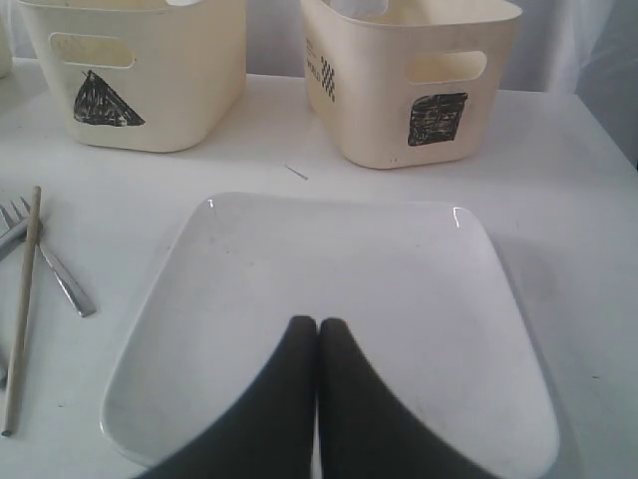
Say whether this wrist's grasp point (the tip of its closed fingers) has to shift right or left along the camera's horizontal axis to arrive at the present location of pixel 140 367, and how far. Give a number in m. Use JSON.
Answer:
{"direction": "left", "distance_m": 0.110}

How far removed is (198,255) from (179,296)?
0.045 m

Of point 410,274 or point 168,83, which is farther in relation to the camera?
point 168,83

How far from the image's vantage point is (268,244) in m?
0.413

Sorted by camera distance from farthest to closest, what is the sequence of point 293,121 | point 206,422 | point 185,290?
point 293,121, point 185,290, point 206,422

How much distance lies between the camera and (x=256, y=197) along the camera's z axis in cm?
45.0

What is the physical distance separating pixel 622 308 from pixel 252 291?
0.269 meters

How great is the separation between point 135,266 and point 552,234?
0.352 m

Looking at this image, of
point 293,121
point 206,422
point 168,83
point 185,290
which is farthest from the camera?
point 293,121

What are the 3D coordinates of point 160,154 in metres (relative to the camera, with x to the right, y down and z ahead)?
(-0.173, -0.073, 0.543)

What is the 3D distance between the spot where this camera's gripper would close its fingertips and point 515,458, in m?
0.206

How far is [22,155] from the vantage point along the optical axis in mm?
538

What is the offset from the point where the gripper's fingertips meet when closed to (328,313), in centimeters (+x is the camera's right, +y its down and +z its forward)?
(0.8, 3.5, 23.1)

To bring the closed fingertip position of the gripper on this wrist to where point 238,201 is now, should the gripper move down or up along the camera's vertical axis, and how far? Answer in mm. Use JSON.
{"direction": "up", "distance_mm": 49}

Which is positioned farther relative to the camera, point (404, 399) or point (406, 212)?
point (406, 212)

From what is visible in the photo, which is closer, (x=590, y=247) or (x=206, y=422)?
(x=206, y=422)

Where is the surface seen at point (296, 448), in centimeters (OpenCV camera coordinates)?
(-0.3, 3.0, 6.5)

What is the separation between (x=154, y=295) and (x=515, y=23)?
0.370m

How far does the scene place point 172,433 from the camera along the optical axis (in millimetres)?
280

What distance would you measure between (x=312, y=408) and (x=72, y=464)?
0.242 metres

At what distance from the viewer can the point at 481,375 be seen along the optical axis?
12.24 inches

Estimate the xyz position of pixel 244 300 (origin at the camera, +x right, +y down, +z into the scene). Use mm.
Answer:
(-54, 59, 362)

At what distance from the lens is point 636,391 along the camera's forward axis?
0.304 metres

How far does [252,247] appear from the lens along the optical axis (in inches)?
16.12

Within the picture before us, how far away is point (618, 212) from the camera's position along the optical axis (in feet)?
1.500

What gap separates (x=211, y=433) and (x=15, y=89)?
76.6cm

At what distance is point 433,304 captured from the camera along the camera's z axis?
0.358 m
